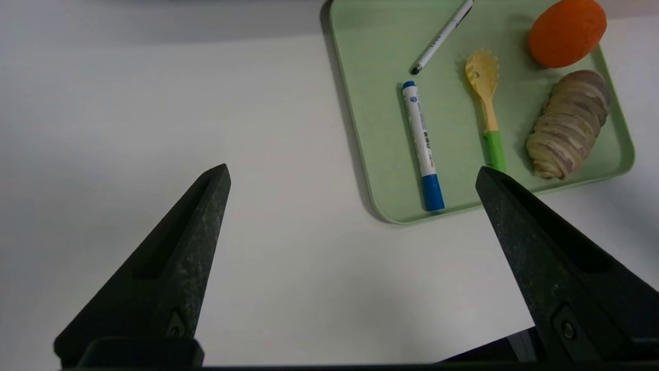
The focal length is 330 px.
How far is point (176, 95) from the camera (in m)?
0.32
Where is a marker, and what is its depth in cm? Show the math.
Position in the image: (433, 199)
Endpoints: (406, 82), (436, 210)
Size in the image = √((436 − 406)² + (210 − 82)²) = 131 px
Actual size ≈ 14.3 cm
Distance from the camera = focal length × actual size / size in the image = 330 × 14.3 / 131 = 36.0 cm
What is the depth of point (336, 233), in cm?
33.1
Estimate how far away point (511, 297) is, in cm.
36.5
